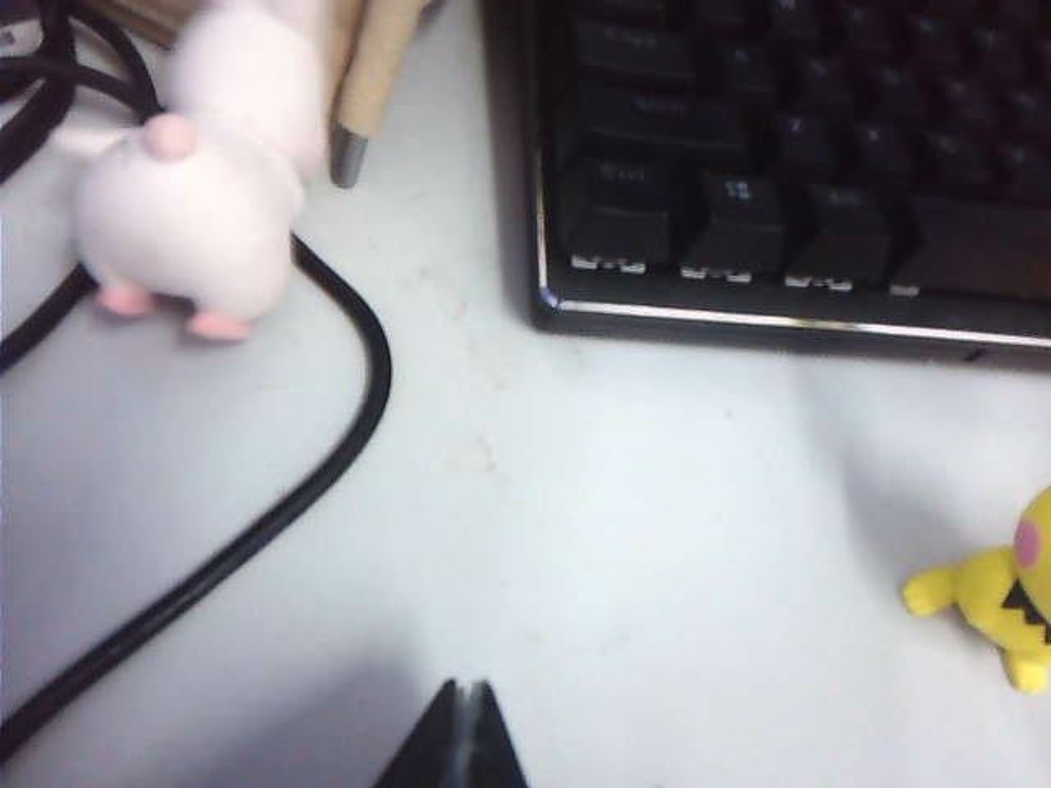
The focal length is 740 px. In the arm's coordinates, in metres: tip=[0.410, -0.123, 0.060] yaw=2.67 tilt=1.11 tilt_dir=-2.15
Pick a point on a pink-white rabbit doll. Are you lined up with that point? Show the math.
Pink-white rabbit doll: at (197, 183)
Where the gripper would land if it went straight down: (438, 734)
Offset right in the image ≈ -0.049 m
Offset up in the image ≈ 0.072 m
Image right, in the arm's axes = (cos(yaw), sin(yaw)) = (cos(2.67), sin(2.67)) = (-0.891, 0.454)
Image up, in the arm's axes = (-sin(yaw), cos(yaw)) = (-0.454, -0.891)
Move = offset right * image right + offset up * image up = -0.049 * (-0.891, 0.454) + 0.072 * (-0.454, -0.891) = (0.011, -0.086) m
New position = tip + move = (0.410, -0.123) + (0.011, -0.086) = (0.421, -0.209) m
Distance to move = sqrt(0.011^2 + (-0.086)^2) = 0.087 m
Lined up (within 0.02 m)? 0.087 >= 0.02, so no
